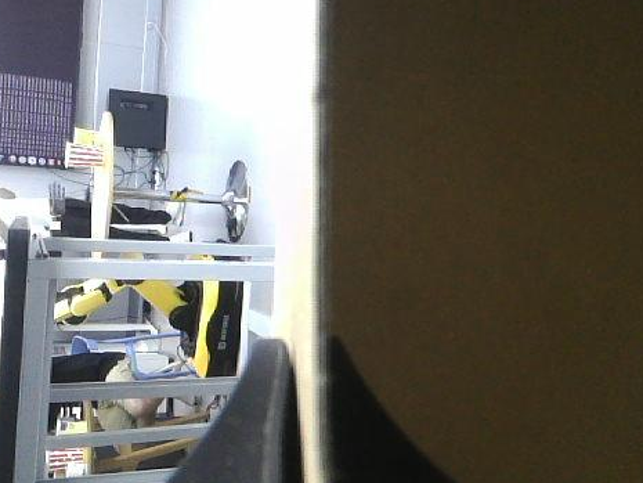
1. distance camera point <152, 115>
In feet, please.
approx. 16.7 feet
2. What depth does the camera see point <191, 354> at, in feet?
approx. 11.5 feet
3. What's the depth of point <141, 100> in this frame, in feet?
approx. 16.7 feet
